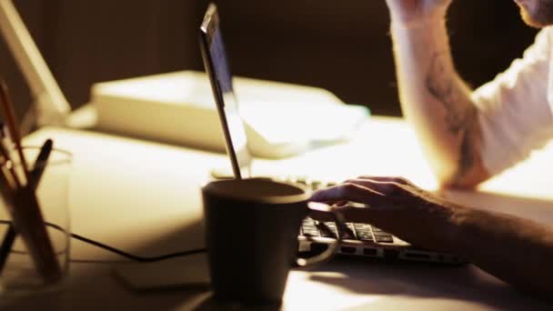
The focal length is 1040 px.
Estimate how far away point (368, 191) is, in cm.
103.1
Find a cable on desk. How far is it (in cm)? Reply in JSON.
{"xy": [137, 256], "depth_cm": 98.6}
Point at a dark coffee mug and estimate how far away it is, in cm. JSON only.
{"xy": [256, 236], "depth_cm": 86.0}
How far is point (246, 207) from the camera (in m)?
0.849
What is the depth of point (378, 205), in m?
1.019
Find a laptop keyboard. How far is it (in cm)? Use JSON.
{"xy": [331, 225], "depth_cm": 105.5}
